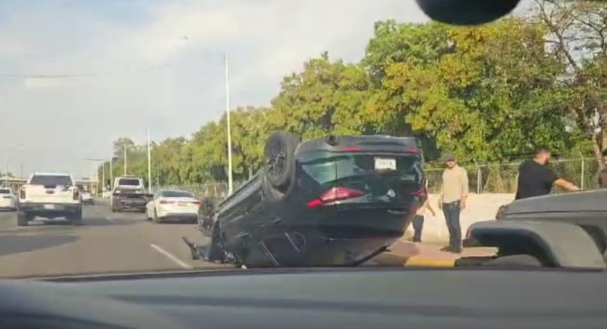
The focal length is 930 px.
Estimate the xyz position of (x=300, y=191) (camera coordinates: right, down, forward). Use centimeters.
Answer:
(-2, 26, 902)

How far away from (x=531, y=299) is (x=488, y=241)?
2.05 metres

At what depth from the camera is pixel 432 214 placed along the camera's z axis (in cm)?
1727

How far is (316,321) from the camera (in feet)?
5.61

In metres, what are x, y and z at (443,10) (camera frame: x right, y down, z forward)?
(0.52, -0.57, 3.46)

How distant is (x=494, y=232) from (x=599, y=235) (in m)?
0.57

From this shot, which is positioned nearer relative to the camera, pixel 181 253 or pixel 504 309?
pixel 504 309

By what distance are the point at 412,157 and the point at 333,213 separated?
4.13 ft

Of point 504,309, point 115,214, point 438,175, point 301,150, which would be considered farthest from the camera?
point 115,214

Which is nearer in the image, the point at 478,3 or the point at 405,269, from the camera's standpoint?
the point at 405,269

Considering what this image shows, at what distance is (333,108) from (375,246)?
17769 millimetres

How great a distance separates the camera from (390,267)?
2.53 metres

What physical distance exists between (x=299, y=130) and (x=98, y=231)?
22.5 feet

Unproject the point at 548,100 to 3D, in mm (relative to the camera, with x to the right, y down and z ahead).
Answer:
(7077, -1856, 26891)

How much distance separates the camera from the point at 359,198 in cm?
930

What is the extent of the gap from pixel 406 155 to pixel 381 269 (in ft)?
24.6

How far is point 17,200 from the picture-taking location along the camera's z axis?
27.9 m

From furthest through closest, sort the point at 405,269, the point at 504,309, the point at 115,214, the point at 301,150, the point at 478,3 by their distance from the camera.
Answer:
1. the point at 115,214
2. the point at 301,150
3. the point at 478,3
4. the point at 405,269
5. the point at 504,309

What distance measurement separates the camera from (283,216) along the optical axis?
9.14 meters

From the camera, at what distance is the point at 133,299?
5.60 ft

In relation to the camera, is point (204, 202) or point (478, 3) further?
point (204, 202)

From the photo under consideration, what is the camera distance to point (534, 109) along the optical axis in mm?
27391

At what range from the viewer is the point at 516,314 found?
6.33 ft
